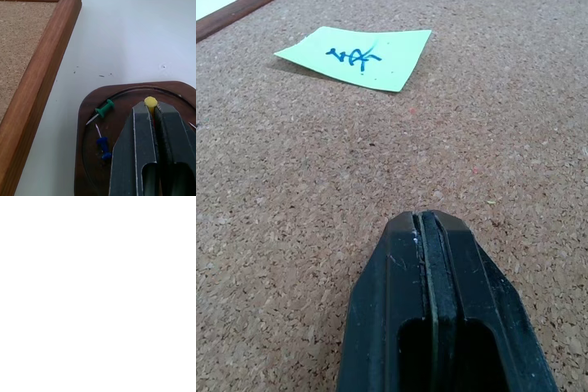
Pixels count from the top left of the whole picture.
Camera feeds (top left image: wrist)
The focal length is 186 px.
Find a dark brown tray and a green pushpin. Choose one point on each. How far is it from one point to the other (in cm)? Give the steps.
Dark brown tray: at (87, 176), depth ≈ 11.0 cm
Green pushpin: at (104, 110), depth ≈ 12.9 cm
Offset in the image plane ≈ 3.9 cm
Depth offset = 12.9 - 11.0 = 1.9 cm
Total distance = √(offset in the image plane² + depth offset²) = √(3.9² + 1.9²) = 4.3 cm
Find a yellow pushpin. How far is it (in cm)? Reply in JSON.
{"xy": [151, 101], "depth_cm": 9.6}
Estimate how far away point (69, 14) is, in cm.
18.1
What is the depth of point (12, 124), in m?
0.121
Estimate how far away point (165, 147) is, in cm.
6.3
